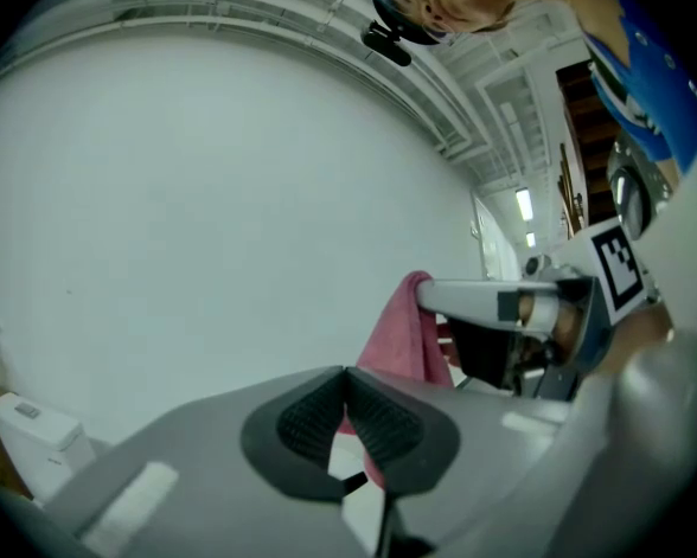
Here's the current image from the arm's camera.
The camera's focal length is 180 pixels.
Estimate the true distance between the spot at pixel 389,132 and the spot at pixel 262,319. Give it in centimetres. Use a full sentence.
The distance of the spot at pixel 389,132 from the spot at pixel 262,319 is about 145cm.
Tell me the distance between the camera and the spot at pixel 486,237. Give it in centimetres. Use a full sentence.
The distance from the camera to the spot at pixel 486,237 is 216cm.
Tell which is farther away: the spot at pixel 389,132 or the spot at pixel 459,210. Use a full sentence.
Measured from the camera, the farther of the spot at pixel 389,132 and the spot at pixel 459,210 is the spot at pixel 459,210.
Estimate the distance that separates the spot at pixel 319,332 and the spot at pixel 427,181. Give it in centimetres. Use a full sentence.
The spot at pixel 319,332 and the spot at pixel 427,181 sit about 139cm from each other.
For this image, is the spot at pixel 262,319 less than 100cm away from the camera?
Yes
